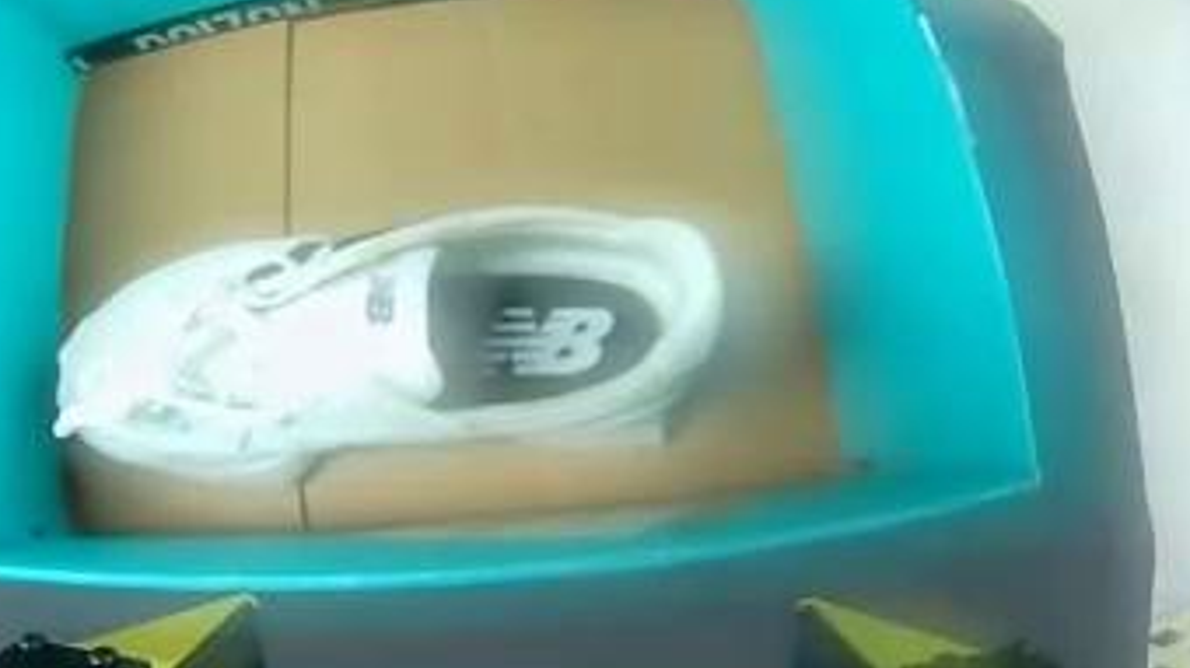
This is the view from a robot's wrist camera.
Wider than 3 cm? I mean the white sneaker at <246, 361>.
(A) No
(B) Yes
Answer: (B) Yes
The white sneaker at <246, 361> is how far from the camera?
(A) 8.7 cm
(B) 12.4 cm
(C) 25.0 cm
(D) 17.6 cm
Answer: (C) 25.0 cm
